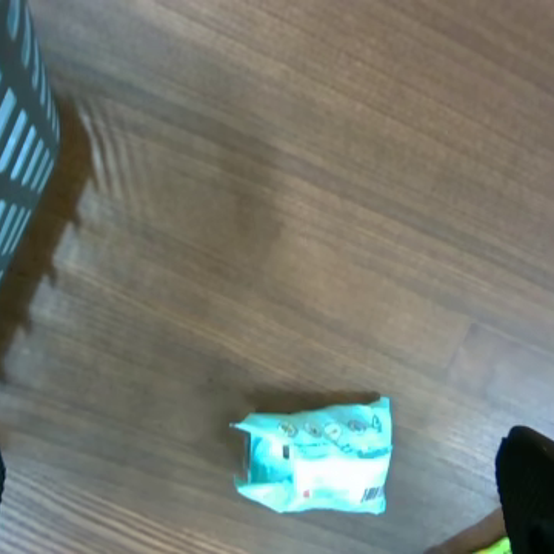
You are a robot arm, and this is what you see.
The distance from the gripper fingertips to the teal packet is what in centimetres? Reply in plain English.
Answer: It measures 23.6 cm.
